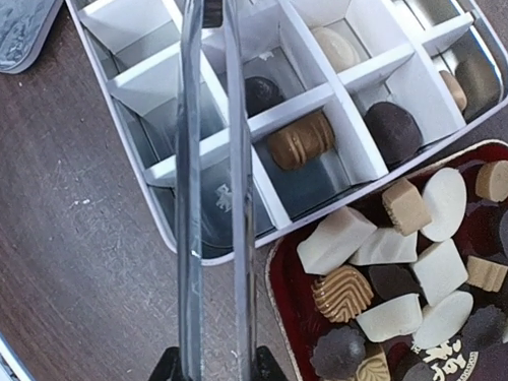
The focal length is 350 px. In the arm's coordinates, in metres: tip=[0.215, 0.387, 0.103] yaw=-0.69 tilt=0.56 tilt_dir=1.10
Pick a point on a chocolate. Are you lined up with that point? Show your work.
Chocolate: pixel (343, 295)
Spot straight below the gripper: (217, 360)
Offset right in the image ≈ 0.053 m
Offset up in the image ≈ 0.002 m
Image right, in the arm's axes = (cos(yaw), sin(yaw)) = (cos(-0.69), sin(-0.69)) = (0.771, -0.637)
Image up, in the arm's axes = (-sin(yaw), cos(yaw)) = (0.637, 0.771)
Move = offset right * image right + offset up * image up = 0.053 * (0.771, -0.637) + 0.002 * (0.637, 0.771) = (0.042, -0.032) m
Target = tip + move = (0.215, 0.387) + (0.042, -0.032) = (0.257, 0.355) m
Length of the move = sqrt(0.042^2 + (-0.032)^2) = 0.053 m
Lined up (within 0.02 m)? 0.053 >= 0.02, so no
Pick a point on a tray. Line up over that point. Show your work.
Tray: pixel (414, 39)
Spot straight below the gripper: (217, 360)
Offset right in the image ≈ 0.087 m
Offset up in the image ≈ 0.117 m
Image right, in the arm's axes = (cos(yaw), sin(yaw)) = (cos(-0.69), sin(-0.69)) = (0.771, -0.637)
Image up, in the arm's axes = (-sin(yaw), cos(yaw)) = (0.637, 0.771)
Move = offset right * image right + offset up * image up = 0.087 * (0.771, -0.637) + 0.117 * (0.637, 0.771) = (0.142, 0.035) m
Target = tip + move = (0.215, 0.387) + (0.142, 0.035) = (0.357, 0.422) m
Length of the move = sqrt(0.142^2 + 0.035^2) = 0.146 m
Lined up to begin with (within 0.02 m)? 0.146 >= 0.02, so no
